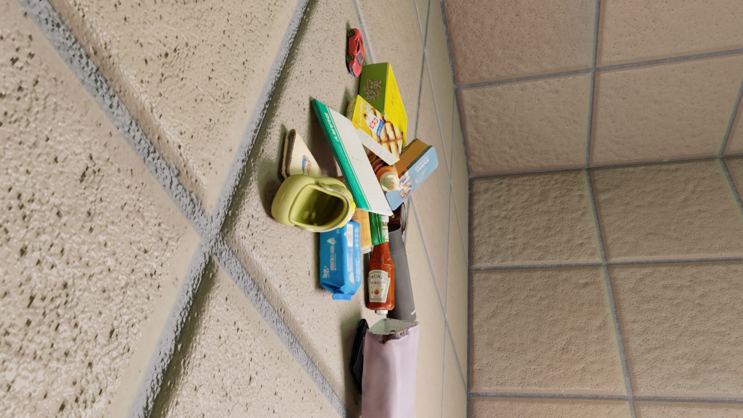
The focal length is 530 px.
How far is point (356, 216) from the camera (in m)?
0.967
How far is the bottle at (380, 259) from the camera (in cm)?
116.0
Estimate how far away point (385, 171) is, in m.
1.124
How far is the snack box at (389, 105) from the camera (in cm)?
126.6
